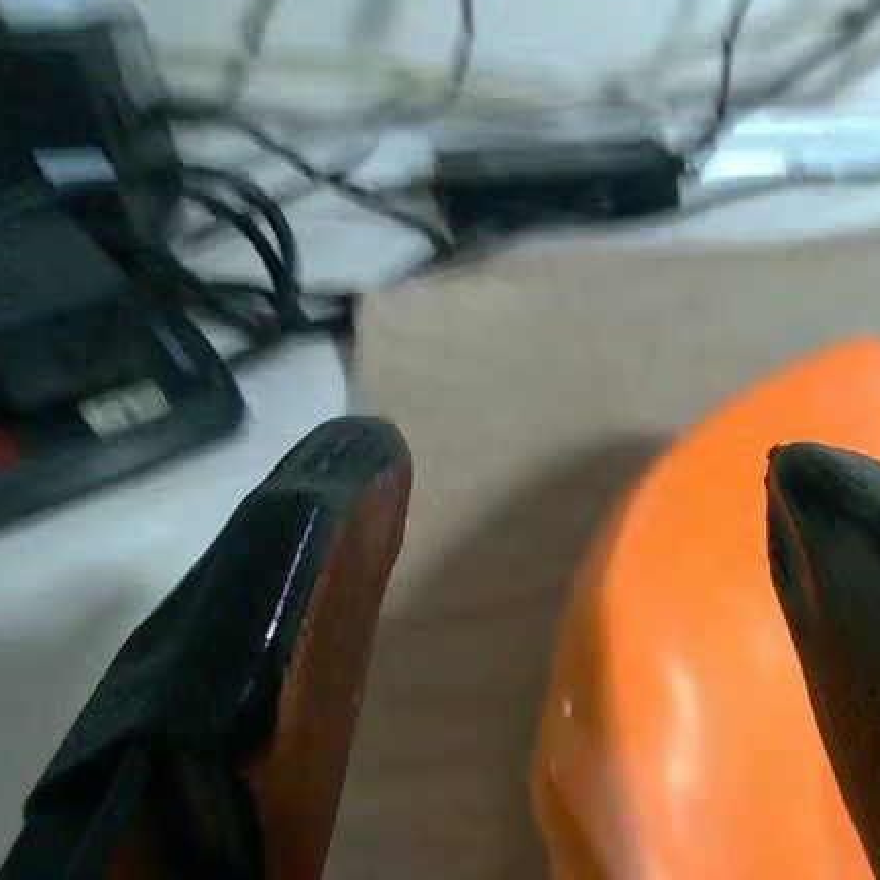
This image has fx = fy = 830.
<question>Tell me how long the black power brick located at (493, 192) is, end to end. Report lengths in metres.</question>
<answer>I'd say 0.137 metres.</answer>
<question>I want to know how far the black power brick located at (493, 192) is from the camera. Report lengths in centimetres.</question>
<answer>Depth: 43.6 centimetres.</answer>
